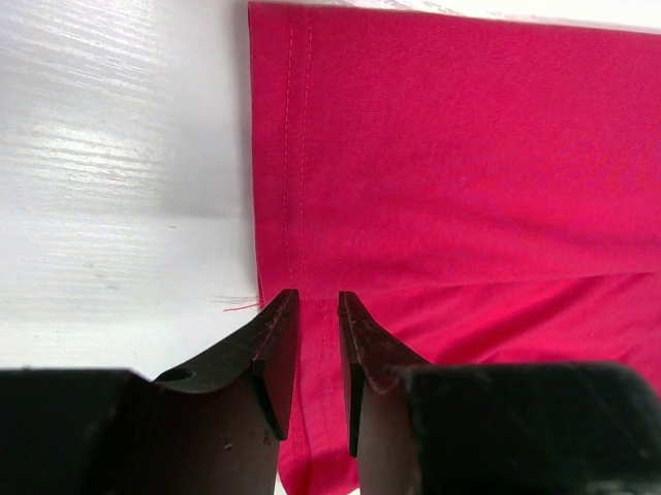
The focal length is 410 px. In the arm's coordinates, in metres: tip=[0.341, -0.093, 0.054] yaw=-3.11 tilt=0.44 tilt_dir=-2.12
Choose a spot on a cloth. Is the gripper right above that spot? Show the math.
Cloth: at (458, 170)
Spot straight below the gripper: (298, 246)
Error right in the picture ≈ 0.075 m
Error up in the picture ≈ 0.030 m
Picture right, in the arm's axes = (cos(yaw), sin(yaw)) = (cos(-3.11), sin(-3.11)) = (-1.000, -0.032)
Picture up, in the arm's axes = (-sin(yaw), cos(yaw)) = (0.032, -1.000)
Move = error right × picture right + error up × picture up = 0.075 × (-1.000, -0.032) + 0.030 × (0.032, -1.000) = (-0.074, -0.032) m
New position = tip + move = (0.341, -0.093) + (-0.074, -0.032) = (0.267, -0.125) m
Length of the move = √((-0.074)² + (-0.032)²) = 0.081 m
Lined up (within 0.02 m)? 0.081 ≥ 0.02, so no
